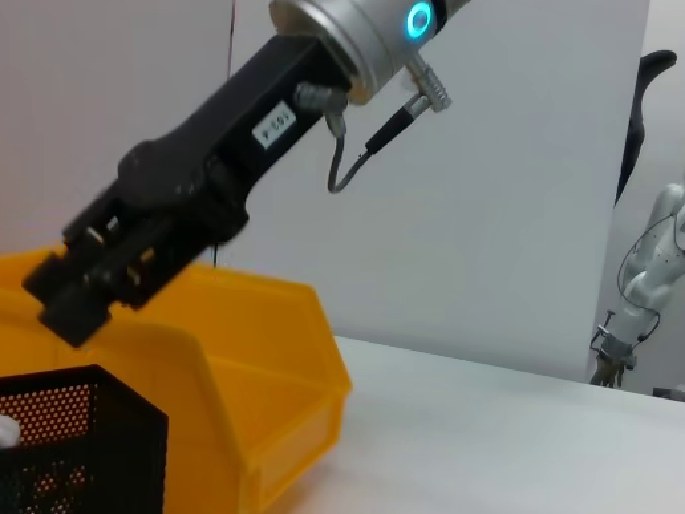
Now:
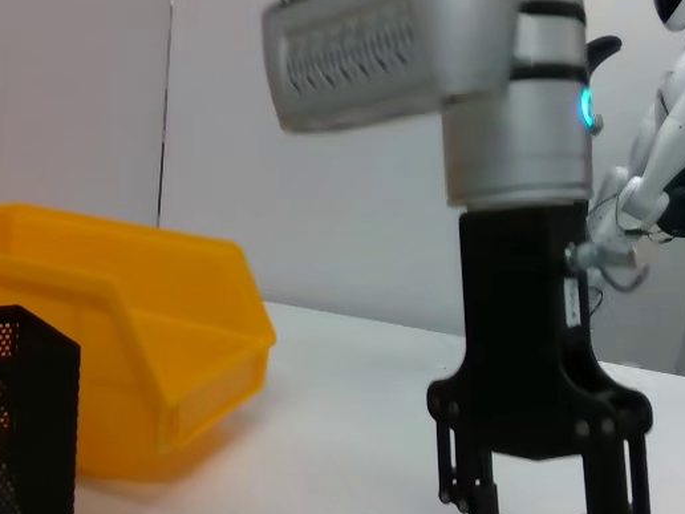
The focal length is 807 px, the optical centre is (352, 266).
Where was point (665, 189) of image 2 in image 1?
out of view
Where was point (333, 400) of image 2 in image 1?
[408, 448]
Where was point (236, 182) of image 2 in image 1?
[297, 212]
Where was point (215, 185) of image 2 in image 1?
[275, 215]
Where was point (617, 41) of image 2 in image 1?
[672, 56]
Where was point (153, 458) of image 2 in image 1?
out of view
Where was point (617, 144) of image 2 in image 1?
[671, 160]
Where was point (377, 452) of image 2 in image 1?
[461, 510]
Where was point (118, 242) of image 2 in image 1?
[188, 284]
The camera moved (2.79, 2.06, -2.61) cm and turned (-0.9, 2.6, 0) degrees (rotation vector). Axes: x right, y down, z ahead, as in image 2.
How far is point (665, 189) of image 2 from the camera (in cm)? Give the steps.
In image 1: out of view, so can't triangulate
Depth by eye ≈ 189.4 cm
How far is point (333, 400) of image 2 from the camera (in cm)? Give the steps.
In image 1: (408, 448)
Lens distortion: small
Corrected for the turn = (408, 448) rotated by (0.9, -2.6, 0) degrees = (371, 434)
Disparity in x = 371 − 333 = 38 px
Pixels from centre = 371 − 352 = 19 px
Depth = (focal length × move right − pixels from centre × move ahead) ÷ disparity = (807 × 2.79 − 19 × (-2.61)) ÷ 38 = (2251.53 − (-49.59)) ÷ 38 = 2301.12 ÷ 38 = 60.6 cm
